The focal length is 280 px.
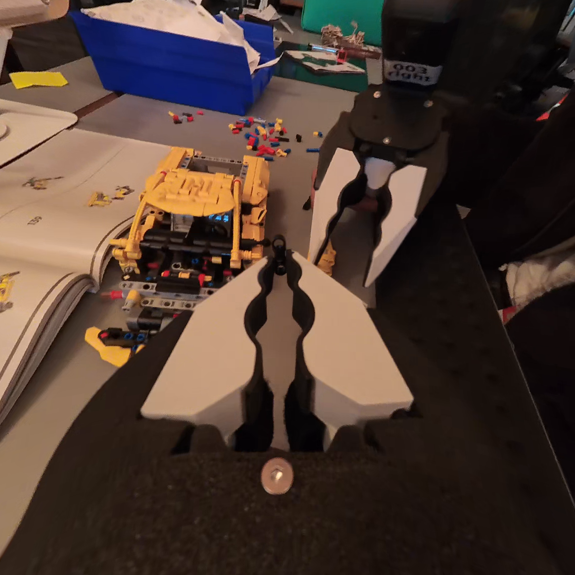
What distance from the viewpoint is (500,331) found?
0.227 metres

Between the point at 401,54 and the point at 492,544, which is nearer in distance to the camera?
the point at 492,544

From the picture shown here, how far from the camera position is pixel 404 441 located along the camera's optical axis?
60 millimetres

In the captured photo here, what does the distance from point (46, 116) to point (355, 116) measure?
0.462m

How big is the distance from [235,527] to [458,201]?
434mm

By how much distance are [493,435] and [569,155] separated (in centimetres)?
27.6

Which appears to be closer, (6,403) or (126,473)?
(126,473)

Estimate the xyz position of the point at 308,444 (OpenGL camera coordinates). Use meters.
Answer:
(0.013, -0.101, -0.183)

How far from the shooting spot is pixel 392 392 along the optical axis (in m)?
0.070

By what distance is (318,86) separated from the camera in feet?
2.219

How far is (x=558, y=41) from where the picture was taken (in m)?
2.273

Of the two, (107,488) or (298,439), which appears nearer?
(107,488)

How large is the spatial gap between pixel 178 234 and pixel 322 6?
136.0 cm

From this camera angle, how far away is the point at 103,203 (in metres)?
0.288

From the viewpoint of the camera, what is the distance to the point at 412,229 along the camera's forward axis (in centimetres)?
30.9

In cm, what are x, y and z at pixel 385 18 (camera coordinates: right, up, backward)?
(5.5, 15.1, -15.4)

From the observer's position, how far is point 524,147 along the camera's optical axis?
1.065 ft
